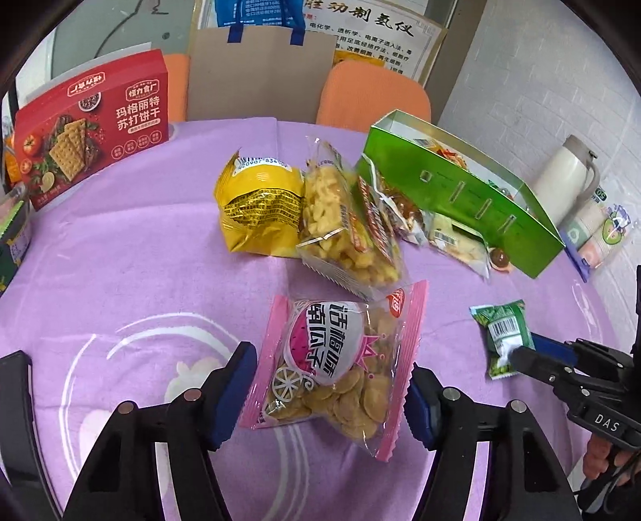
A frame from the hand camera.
Give the 3D distance separating the yellow bag at (261, 209) and the spot at pixel (424, 394).
Answer:
~12.1 cm
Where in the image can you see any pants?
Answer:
I can't tell, because I don't see any pants.
